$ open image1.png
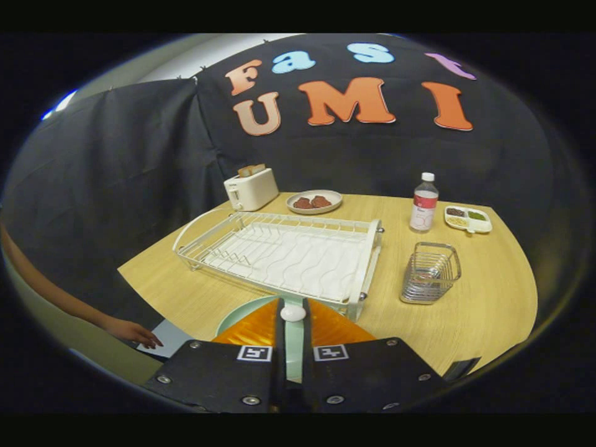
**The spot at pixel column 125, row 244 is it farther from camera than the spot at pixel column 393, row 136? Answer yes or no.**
Yes.

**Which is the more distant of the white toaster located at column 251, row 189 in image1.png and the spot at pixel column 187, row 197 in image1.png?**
The spot at pixel column 187, row 197 in image1.png.

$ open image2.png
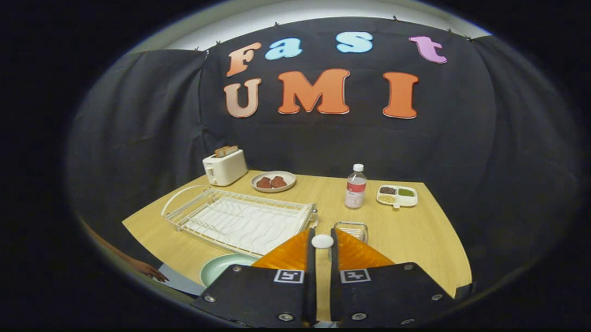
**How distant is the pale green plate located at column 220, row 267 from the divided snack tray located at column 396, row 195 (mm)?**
Around 601 mm.

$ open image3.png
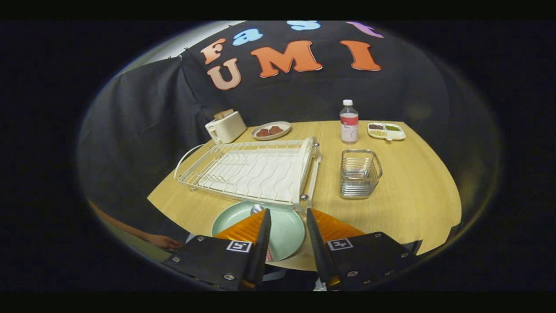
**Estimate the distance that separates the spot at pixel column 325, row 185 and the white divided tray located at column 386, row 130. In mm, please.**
Around 350 mm.

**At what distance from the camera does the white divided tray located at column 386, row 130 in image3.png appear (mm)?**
Around 424 mm.

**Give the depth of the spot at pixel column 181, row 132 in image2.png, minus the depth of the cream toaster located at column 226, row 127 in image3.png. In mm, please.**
366 mm.

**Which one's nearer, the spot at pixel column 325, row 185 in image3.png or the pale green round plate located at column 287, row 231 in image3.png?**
The pale green round plate located at column 287, row 231 in image3.png.

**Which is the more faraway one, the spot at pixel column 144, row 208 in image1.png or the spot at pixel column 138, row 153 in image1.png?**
The spot at pixel column 144, row 208 in image1.png.

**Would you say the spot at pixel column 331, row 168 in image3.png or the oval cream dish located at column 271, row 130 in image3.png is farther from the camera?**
The oval cream dish located at column 271, row 130 in image3.png.

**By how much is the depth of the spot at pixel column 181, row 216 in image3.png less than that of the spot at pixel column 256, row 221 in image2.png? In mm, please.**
140 mm.

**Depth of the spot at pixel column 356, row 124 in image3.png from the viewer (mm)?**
Around 398 mm.

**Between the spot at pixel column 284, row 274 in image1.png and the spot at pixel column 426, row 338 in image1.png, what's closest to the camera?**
The spot at pixel column 426, row 338 in image1.png.

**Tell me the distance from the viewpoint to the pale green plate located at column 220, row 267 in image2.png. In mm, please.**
Around 324 mm.

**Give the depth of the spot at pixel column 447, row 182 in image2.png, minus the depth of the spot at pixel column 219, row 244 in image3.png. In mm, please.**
569 mm.

